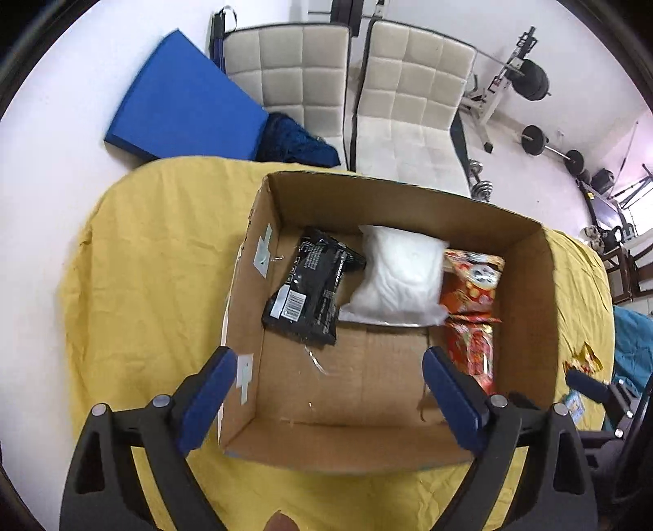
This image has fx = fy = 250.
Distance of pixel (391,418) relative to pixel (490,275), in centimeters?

Straight line: 20.5 centimeters.

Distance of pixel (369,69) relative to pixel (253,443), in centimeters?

Straight line: 99.2 centimeters.

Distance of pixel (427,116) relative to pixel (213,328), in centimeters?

Straight line: 101.6 centimeters.

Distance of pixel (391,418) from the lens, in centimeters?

Pixel (391,418) sits about 25.8 centimeters away.

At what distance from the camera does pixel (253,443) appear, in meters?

Its depth is about 0.180 meters.

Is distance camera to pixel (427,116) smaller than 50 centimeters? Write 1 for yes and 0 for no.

0

